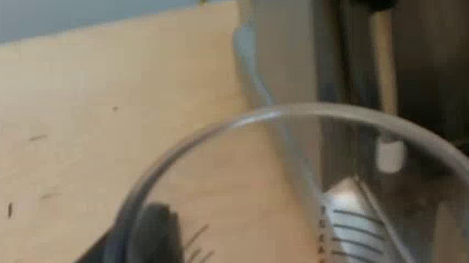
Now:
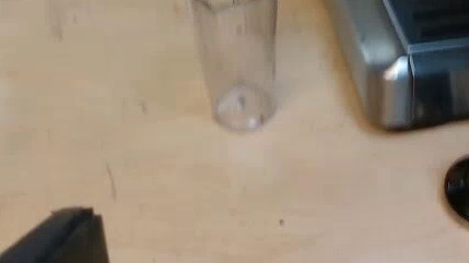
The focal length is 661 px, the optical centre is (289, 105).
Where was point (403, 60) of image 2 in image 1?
out of view
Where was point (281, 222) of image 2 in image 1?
out of view
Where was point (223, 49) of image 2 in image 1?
out of view
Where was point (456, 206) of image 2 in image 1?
out of view
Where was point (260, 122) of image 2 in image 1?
out of view
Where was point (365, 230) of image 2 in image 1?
out of view
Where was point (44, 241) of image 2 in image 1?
on the gripper
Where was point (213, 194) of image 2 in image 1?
out of view
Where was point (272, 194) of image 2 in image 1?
out of view
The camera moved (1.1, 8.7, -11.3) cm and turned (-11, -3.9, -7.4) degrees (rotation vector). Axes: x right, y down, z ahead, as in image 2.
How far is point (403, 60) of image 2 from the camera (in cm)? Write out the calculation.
Match in image 1: out of view, so can't triangulate
Depth by eye ≈ 37.6 cm
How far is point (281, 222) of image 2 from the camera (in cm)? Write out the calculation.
Match in image 1: out of view, so can't triangulate
Depth by eye ≈ 36.9 cm
